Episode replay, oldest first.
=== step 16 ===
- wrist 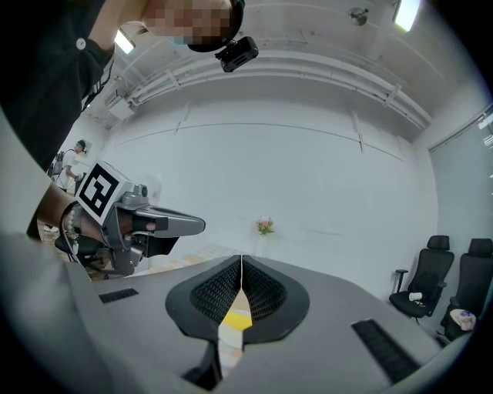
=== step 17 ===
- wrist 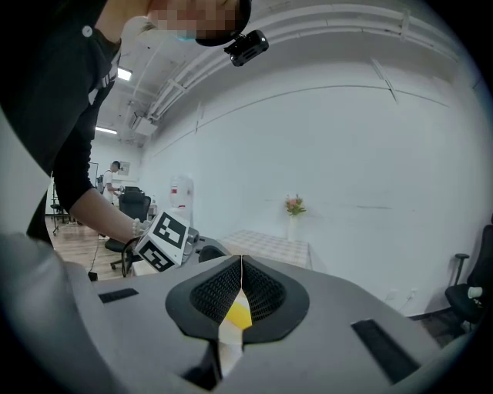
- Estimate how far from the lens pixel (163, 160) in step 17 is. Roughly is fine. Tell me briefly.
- 85 in.
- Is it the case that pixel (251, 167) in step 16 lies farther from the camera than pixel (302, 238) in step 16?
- yes
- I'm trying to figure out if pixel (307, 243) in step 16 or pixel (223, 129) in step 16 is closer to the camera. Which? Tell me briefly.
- The closer one is pixel (307, 243) in step 16.
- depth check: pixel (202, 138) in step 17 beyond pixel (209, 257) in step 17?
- yes
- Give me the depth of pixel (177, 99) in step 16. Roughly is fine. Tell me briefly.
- Depth: 61 in.
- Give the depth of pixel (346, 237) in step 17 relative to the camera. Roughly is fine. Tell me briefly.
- Pixel (346, 237) in step 17 sits about 25 in away.
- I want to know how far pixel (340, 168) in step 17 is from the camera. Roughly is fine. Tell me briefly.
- It's roughly 26 in from the lens.
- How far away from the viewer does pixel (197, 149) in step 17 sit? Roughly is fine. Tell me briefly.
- The depth is 59 in.
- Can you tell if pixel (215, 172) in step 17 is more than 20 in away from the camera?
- yes
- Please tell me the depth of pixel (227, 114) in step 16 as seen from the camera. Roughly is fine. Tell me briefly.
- Around 49 in.
